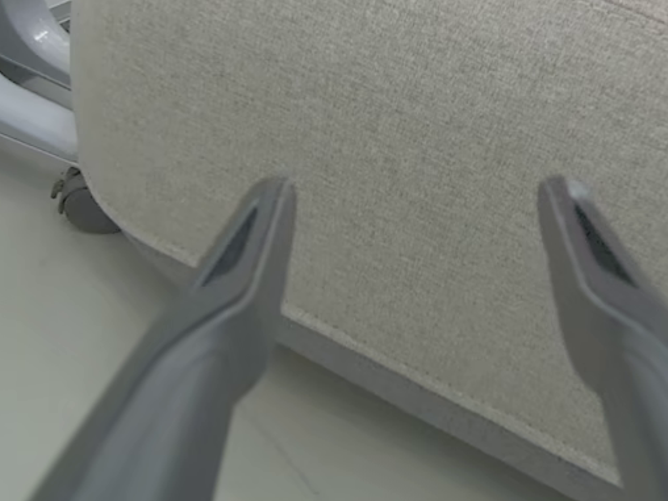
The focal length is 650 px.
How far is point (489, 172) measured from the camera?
0.250 meters

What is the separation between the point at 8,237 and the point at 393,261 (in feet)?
1.198

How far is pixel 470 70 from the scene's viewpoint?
9.28 inches

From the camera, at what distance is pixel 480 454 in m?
0.458

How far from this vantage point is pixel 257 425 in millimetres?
458

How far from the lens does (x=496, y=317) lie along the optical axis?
11.52 inches

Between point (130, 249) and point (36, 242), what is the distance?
6.9 cm

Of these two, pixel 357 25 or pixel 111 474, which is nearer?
pixel 111 474

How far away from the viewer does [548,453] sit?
347 millimetres

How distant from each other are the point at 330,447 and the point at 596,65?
0.321m

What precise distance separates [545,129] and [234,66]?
0.138 meters

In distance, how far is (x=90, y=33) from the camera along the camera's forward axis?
1.092ft

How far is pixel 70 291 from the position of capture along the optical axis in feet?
1.691

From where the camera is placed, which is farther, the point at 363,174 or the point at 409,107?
the point at 363,174

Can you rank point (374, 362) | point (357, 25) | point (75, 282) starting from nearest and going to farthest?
point (357, 25)
point (374, 362)
point (75, 282)

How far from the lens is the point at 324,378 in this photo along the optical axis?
1.598 feet

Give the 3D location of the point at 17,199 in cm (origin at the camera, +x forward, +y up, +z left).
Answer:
(56.9, 4.5, 25.7)

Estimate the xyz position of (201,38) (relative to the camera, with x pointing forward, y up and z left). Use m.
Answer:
(0.286, 0.094, 0.058)

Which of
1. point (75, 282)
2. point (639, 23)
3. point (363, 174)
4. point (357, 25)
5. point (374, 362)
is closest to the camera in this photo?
point (639, 23)

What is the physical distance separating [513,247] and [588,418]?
0.325 feet

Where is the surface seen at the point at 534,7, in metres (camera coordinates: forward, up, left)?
(0.223, 0.090, -0.074)

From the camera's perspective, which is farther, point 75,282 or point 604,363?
point 75,282

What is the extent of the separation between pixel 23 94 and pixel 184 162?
0.274 meters
